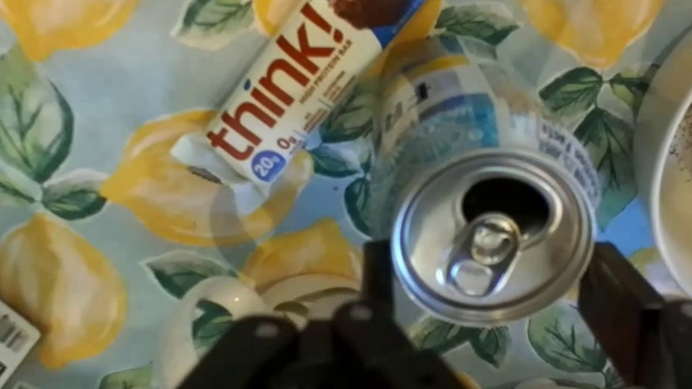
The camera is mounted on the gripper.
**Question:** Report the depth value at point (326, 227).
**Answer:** The depth is 29.1 cm.

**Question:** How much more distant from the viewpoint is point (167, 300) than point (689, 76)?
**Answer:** Close to 10.0 cm.

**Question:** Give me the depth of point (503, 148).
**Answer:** Roughly 14.7 cm.

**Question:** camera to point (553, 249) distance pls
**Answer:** About 15.9 cm from the camera.

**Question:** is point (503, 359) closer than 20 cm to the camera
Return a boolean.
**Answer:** False

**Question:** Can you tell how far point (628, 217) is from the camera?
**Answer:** 28.4 cm or so.

